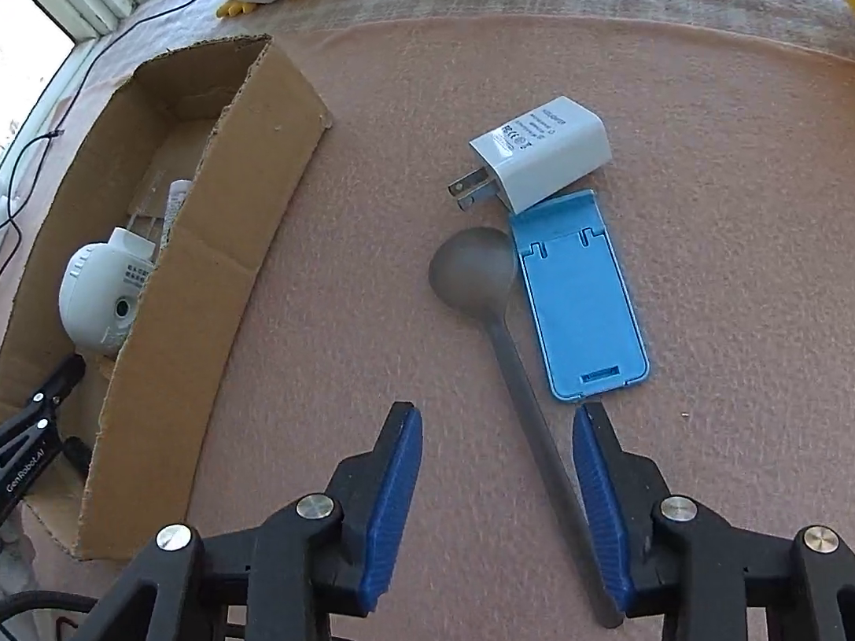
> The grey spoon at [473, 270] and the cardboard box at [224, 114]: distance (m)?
0.13 metres
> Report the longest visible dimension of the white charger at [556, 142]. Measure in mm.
67 millimetres
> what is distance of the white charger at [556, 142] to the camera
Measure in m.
0.18 metres
